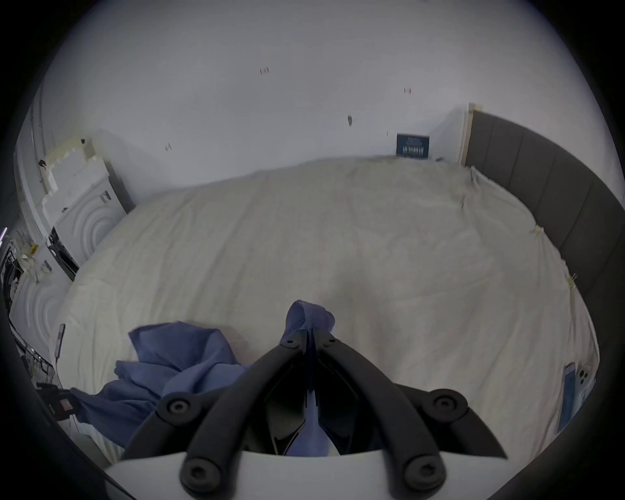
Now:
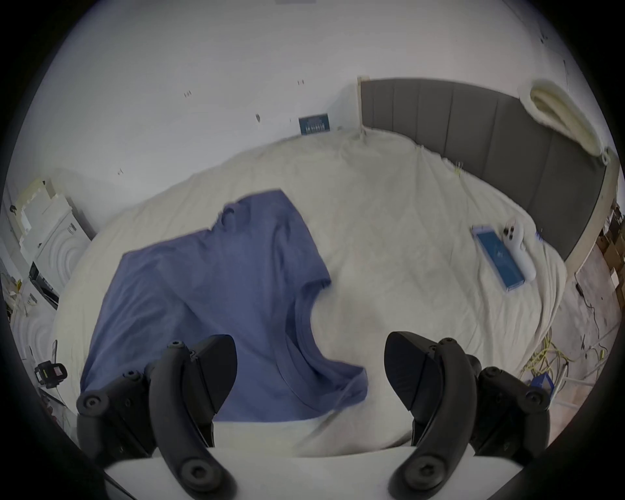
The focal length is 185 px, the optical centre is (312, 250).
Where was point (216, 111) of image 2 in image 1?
[299, 100]
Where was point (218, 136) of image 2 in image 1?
[297, 131]
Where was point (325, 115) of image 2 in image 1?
[427, 138]
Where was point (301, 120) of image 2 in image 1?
[399, 137]
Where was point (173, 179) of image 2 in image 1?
[232, 171]
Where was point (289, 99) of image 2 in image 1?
[391, 108]
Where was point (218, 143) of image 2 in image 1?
[295, 140]
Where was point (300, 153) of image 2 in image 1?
[410, 190]
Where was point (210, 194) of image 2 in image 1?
[285, 221]
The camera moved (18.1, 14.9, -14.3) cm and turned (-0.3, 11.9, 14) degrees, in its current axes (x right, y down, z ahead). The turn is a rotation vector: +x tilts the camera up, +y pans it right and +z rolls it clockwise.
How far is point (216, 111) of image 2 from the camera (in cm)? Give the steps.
In image 1: (299, 100)
Lens distortion: too large to triangulate
Depth ~ 71.4 cm
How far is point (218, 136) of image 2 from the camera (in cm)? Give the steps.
In image 1: (297, 131)
Lens distortion: too large to triangulate
Depth ~ 81.3 cm
